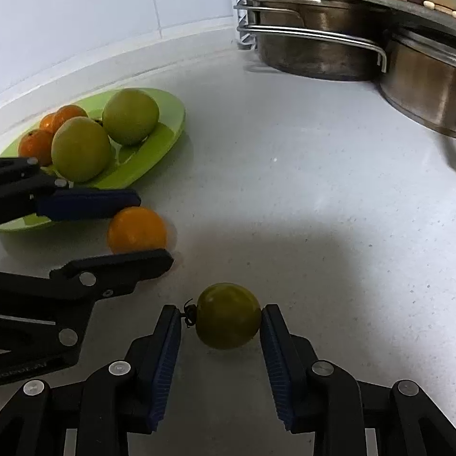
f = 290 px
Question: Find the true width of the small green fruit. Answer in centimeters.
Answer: Approximately 2.9 cm.

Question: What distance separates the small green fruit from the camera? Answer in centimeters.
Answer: Approximately 11.2 cm.

